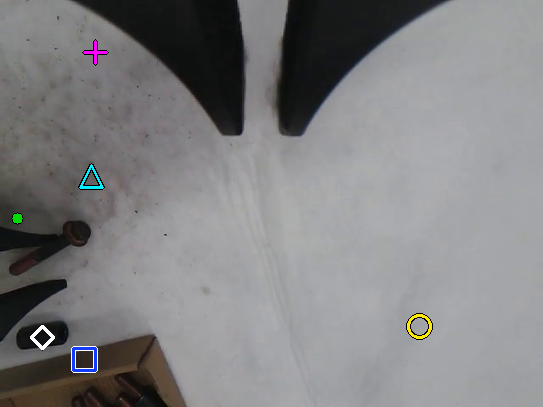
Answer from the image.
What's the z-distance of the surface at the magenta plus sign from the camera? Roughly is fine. 11 inches.
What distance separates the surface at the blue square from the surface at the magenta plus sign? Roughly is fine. 9 inches.
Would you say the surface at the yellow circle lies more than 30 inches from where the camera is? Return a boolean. False
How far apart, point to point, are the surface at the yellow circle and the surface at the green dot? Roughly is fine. 13 inches.
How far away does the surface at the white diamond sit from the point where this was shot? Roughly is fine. 13 inches.
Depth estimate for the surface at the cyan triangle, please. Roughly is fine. 12 inches.
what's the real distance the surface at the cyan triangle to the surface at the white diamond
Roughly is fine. 5 inches.
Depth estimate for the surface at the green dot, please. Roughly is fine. 12 inches.
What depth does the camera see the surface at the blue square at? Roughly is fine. 13 inches.
